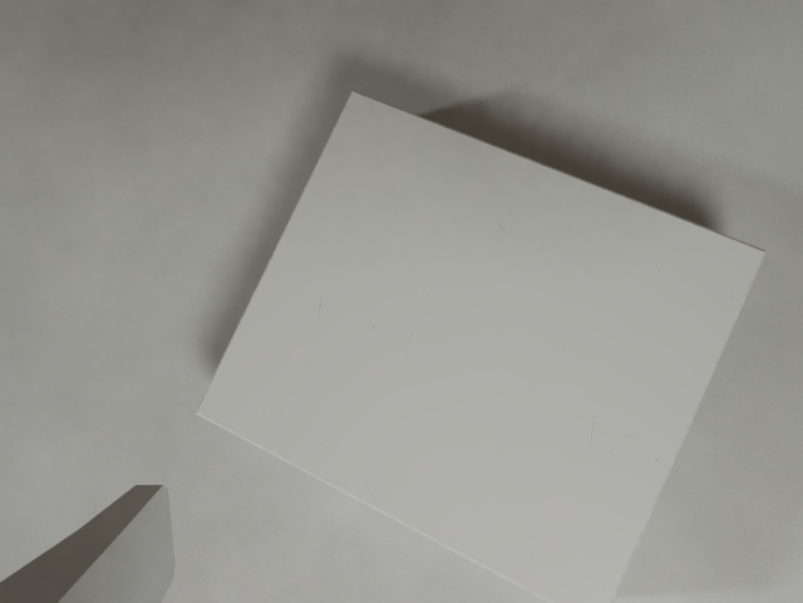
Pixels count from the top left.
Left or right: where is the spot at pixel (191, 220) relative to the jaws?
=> left
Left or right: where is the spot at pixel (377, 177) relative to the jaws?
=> left
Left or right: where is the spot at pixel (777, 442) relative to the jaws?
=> right
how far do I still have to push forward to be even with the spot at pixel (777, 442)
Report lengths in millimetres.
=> 118 mm
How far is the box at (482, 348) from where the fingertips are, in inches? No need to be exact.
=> 4 in
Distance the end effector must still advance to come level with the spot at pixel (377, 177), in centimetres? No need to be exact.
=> 13 cm
